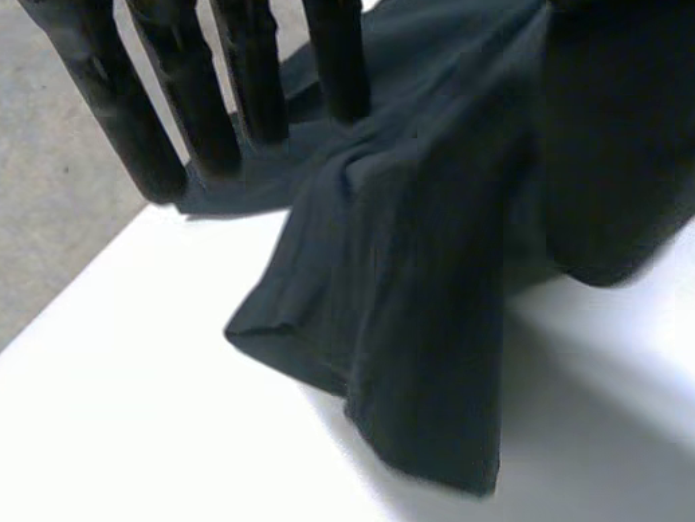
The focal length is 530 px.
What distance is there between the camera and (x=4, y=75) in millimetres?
576

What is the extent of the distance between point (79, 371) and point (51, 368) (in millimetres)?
61

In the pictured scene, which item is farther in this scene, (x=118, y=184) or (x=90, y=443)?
(x=118, y=184)

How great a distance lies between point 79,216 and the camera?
0.655 meters

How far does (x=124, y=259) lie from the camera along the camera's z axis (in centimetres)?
62.1

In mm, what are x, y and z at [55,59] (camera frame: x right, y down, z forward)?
(-340, -234, 594)

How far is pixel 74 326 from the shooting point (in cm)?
58.6

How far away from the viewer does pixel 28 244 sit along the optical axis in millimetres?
636

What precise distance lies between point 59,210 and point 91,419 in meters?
0.306

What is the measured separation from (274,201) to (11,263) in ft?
1.215

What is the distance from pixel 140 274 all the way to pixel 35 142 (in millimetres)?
211

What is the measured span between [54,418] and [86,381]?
4.2 cm

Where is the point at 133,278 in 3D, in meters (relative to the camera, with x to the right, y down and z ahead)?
(-0.238, 0.019, 0.579)

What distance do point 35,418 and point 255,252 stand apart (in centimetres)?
27.4

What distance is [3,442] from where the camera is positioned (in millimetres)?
508

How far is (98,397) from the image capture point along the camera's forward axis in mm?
470

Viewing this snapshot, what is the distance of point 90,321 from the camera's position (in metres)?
0.571

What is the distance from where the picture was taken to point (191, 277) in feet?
1.695

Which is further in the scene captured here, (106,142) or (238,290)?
(106,142)

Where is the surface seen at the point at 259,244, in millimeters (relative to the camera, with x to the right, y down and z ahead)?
(-82, -15, 488)
